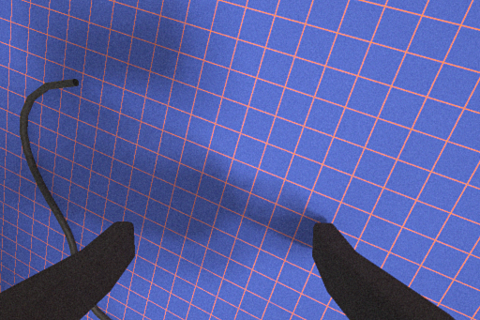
Prompt: Is the spot at pixel [164, 270] still farther away than 1.7 centimeters along the line the tool tip is pointing? (yes/no)
Response: Yes.

Prompt: Is the spot at pixel [134, 286] still farther away than 3 centimeters along the line the tool tip is pointing? (yes/no)
Response: Yes.

Prompt: Is the spot at pixel [241, 17] still farther away than 3 centimeters along the line the tool tip is pointing? (yes/no)
Response: No.

Prompt: Quick one: in the hand's frame, is the spot at pixel [241, 17] up or down from the tool line, and how far?
Response: Go 10.0 centimeters up.

Prompt: How far do the fingertips need to slide left or right to match up with the spot at pixel [134, 286]?
Response: Should be 6.0 centimeters to the left.

Prompt: Work out whether, in its camera frame, the gripper shifts up or down to point straight at the spot at pixel [164, 270].
Response: Shift down.

Prompt: in my own camera frame should I move up or down so I'm pointing straight at the spot at pixel [134, 286]
Response: Shift down, then it points at the spot at pixel [134, 286].

